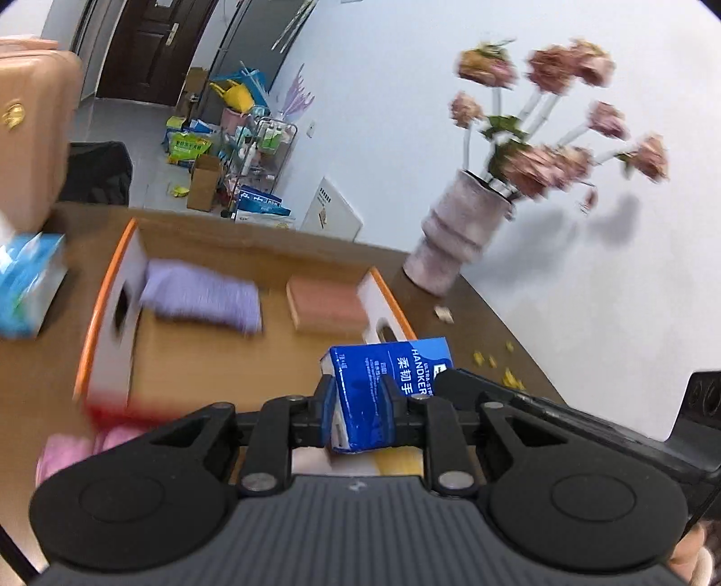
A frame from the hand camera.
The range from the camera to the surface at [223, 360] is 31.9 centimetres.
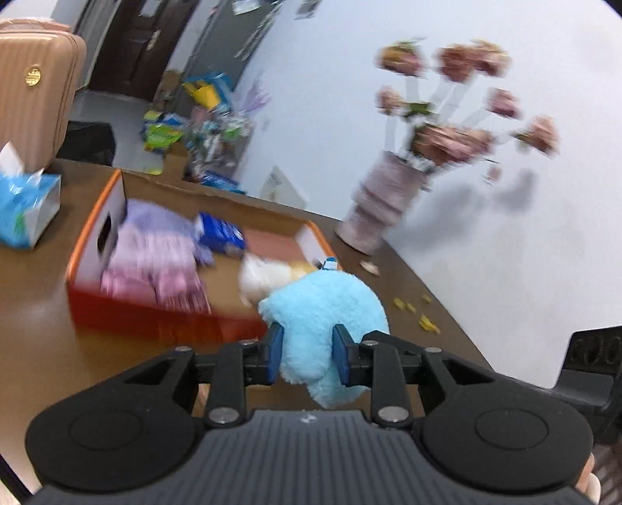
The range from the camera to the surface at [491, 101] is 39.2 centimetres.
